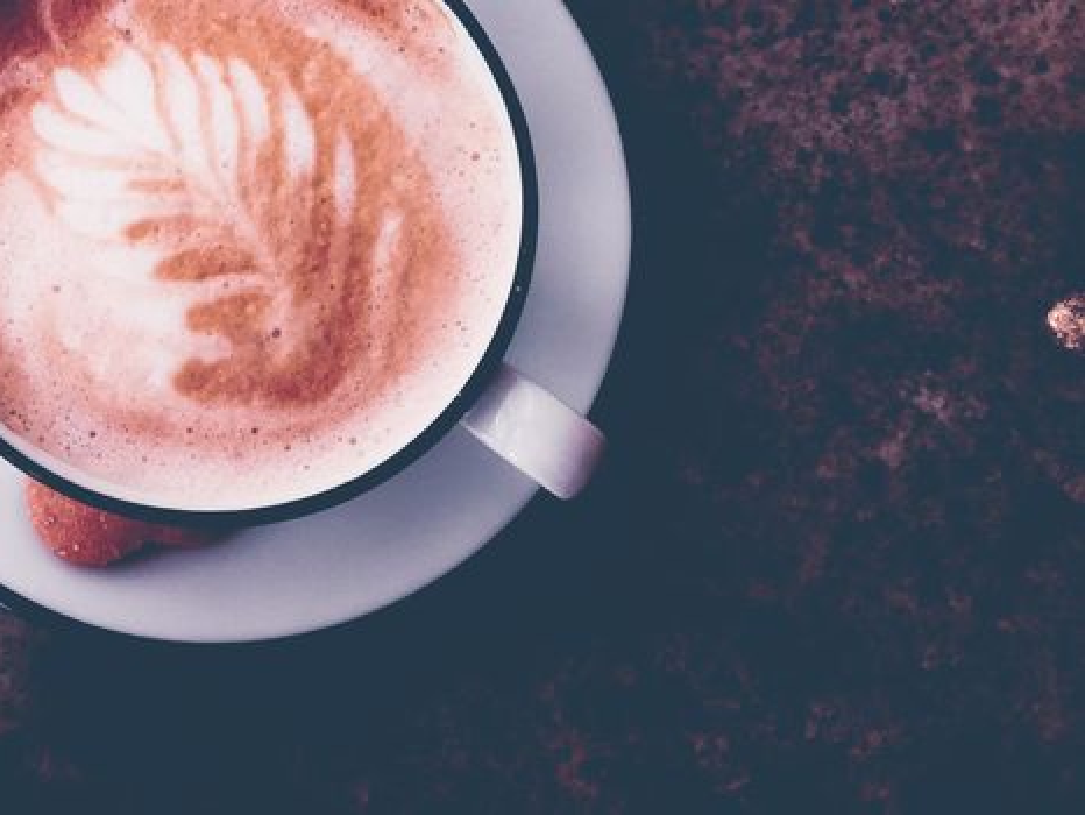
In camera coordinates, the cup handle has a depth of 265 mm.
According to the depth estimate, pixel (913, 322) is 326 mm from the camera.
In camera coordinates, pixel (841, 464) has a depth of 326 mm.
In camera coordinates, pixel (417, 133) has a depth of 274 mm.
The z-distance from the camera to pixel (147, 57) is 274 mm.
